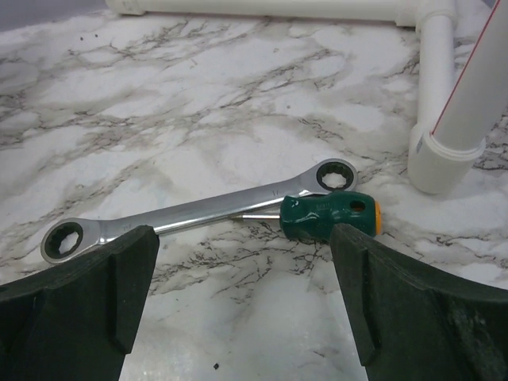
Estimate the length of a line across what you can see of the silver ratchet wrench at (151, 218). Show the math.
Physical size ≈ 23.3 cm
Endpoints: (40, 246), (355, 168)
Apparent size = √((355 - 40)² + (246 - 168)²) = 325 px
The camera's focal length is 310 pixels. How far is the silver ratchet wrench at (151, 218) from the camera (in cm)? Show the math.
Distance = focal length · physical size / apparent size = 310 · 23.3 / 325 = 22.2 cm
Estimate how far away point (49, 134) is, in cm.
29.9
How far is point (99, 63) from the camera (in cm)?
35.0
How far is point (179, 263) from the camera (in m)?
0.214
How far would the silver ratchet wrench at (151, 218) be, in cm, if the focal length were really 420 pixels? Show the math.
Distance = focal length · physical size / apparent size = 420 · 23.3 / 325 = 30.1 cm
